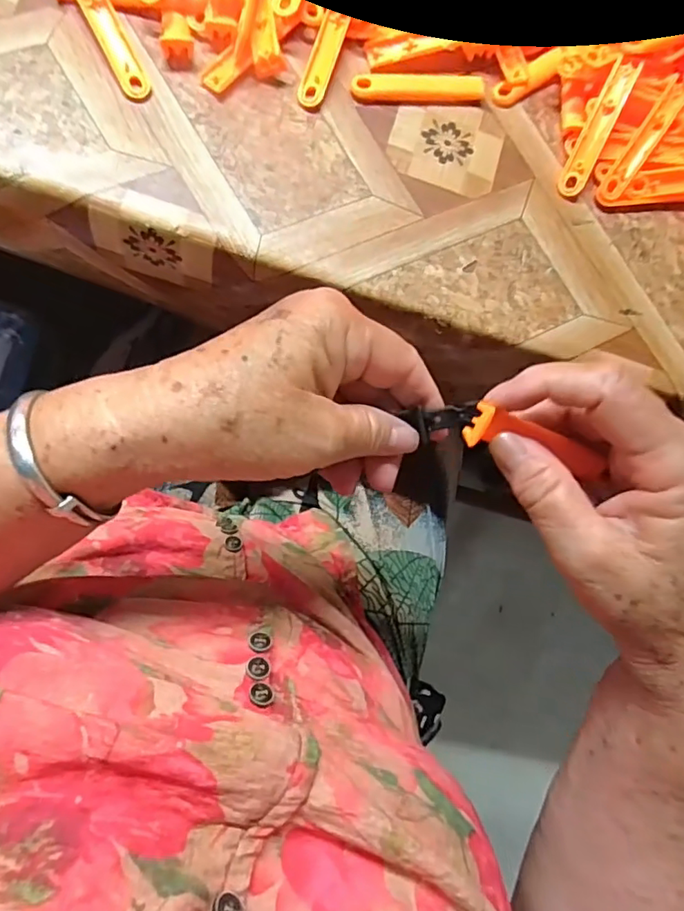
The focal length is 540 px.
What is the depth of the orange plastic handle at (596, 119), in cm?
30.7
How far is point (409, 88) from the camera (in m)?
0.302
